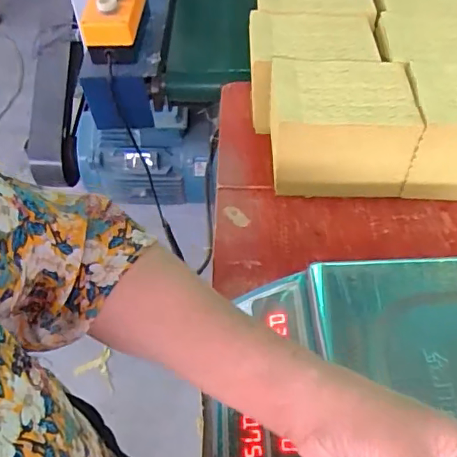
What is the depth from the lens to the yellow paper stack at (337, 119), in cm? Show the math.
Opposite edges: (270, 126), (424, 126)
Real size parallel to the image plane ≈ 19.3 cm
Size in the image = 424 - 270 = 154 px
Focal length ≈ 500 px
Depth = focal length × real size / size in the image = 500 × 19.3 / 154 = 62.7 cm
